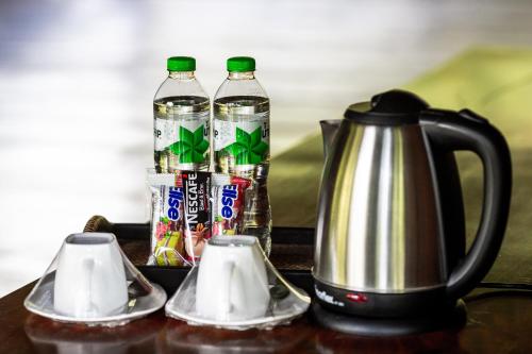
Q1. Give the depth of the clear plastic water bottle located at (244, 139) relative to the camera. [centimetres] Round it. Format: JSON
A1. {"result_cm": 172}

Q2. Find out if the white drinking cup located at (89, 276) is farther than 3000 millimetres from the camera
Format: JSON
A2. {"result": false}

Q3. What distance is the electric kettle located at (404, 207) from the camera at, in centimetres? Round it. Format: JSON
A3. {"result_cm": 151}

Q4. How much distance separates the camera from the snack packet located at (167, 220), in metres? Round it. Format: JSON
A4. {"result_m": 1.68}

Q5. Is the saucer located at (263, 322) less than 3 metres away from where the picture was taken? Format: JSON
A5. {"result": true}

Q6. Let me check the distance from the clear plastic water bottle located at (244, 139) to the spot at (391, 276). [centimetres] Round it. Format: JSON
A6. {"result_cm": 28}

